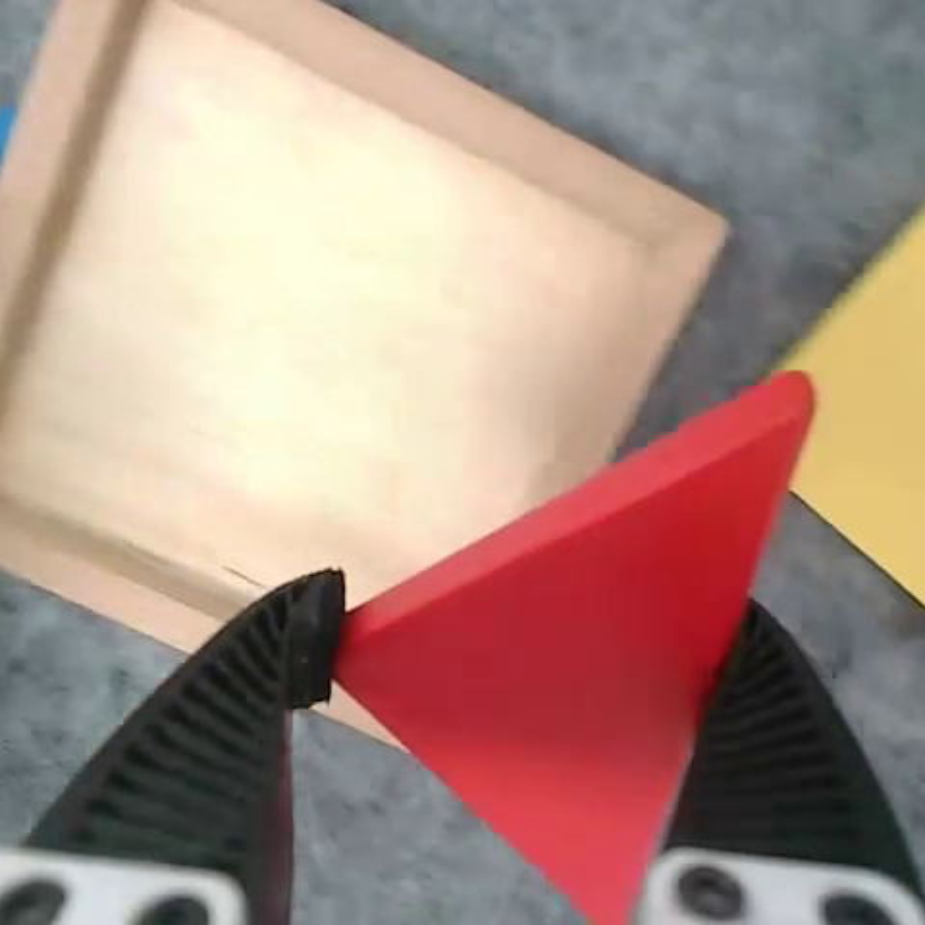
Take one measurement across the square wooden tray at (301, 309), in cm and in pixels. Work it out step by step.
Physical size ≈ 12.6 cm
Opposite edges: (151, 635), (421, 57)
Apparent size = √((421 - 151)² + (635 - 57)²) = 638 px
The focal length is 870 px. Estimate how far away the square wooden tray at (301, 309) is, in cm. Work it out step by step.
Distance from the camera = focal length × physical size / apparent size = 870 × 12.6 / 638 = 17.2 cm
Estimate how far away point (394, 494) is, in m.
0.181
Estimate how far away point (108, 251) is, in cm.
17.5
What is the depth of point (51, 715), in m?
0.199
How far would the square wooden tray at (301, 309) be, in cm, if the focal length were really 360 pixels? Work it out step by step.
Distance from the camera = focal length × physical size / apparent size = 360 × 12.6 / 638 = 7.1 cm
